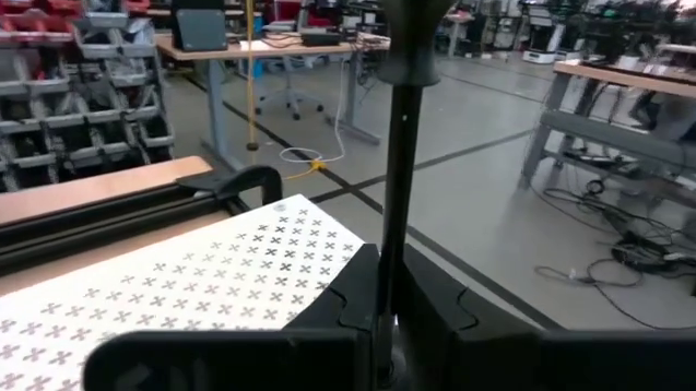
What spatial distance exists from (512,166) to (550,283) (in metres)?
1.27

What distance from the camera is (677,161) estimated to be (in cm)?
178.9

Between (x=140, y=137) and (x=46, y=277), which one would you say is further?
(x=140, y=137)

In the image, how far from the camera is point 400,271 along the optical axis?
8.9 cm

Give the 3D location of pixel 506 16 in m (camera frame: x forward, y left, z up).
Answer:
(5.575, -2.522, 2.841)

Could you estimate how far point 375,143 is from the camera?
2.85 metres

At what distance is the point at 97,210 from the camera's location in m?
0.41

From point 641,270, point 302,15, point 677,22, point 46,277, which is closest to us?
point 46,277

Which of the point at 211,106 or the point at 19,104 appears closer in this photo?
the point at 19,104

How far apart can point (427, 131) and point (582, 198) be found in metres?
1.34

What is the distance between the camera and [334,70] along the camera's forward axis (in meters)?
4.64

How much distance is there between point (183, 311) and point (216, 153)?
236.7 centimetres

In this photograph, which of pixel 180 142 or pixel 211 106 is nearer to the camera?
pixel 211 106

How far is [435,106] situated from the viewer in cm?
384.8

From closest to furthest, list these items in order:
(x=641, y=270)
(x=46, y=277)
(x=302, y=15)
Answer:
(x=46, y=277) → (x=641, y=270) → (x=302, y=15)

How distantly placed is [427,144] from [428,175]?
1.844 feet

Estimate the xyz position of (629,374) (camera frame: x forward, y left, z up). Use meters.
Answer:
(0.035, -0.028, -0.018)

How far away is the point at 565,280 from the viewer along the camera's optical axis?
1.63 meters

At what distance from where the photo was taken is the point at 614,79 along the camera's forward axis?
1.78m

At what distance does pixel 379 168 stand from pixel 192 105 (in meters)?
1.93

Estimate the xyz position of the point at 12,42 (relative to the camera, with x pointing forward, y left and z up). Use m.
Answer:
(1.408, 1.344, 0.615)

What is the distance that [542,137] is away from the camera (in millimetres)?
2253

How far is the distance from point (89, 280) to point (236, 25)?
2.38 meters
